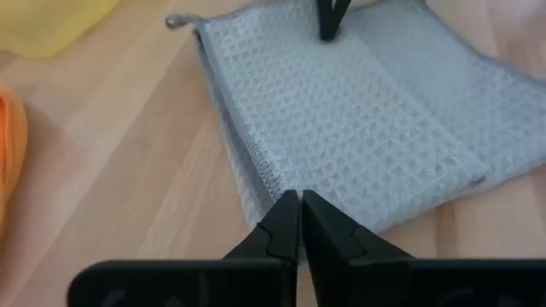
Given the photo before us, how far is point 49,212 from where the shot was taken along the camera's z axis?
0.152 meters

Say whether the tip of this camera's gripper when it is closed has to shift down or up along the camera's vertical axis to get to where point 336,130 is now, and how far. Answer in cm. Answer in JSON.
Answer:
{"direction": "up", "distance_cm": 3.3}

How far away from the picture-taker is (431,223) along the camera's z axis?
13.4cm

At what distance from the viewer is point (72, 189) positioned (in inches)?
6.28

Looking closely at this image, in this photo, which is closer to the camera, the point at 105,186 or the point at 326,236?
the point at 326,236

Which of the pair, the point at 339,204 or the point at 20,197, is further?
the point at 20,197

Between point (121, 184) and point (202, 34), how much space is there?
0.369ft

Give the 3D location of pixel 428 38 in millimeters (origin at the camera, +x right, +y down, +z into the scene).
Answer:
(111, -84, 197)

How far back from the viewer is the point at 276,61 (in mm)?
184

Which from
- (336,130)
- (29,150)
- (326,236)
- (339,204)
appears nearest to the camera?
(326,236)

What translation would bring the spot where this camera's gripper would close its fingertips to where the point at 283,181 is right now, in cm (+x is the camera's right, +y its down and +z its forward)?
(-0.6, -0.6, 2.7)

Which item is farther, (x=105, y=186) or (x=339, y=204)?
(x=105, y=186)

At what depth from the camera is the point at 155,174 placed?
0.161m

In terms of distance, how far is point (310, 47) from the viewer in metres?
0.191

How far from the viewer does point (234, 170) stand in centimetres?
15.8

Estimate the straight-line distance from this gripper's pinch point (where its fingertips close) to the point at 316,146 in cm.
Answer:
5.0

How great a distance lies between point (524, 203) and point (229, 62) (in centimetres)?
18.2

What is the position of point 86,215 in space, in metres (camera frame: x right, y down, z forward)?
(-0.104, 0.033, 0.150)

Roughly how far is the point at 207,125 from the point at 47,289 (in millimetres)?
116

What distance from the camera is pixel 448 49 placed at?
0.191 m

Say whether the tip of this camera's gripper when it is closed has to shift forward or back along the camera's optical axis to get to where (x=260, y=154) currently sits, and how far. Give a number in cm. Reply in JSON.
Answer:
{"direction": "forward", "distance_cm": 3.9}

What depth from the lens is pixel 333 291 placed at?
0.069 m

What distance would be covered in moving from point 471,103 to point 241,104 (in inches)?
5.50

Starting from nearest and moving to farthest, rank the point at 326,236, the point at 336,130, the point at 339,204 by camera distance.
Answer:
the point at 326,236, the point at 339,204, the point at 336,130

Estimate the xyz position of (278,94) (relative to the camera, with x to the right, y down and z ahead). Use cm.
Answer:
(0.2, -3.8, 17.2)

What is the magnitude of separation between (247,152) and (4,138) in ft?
0.463

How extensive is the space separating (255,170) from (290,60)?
8.4 centimetres
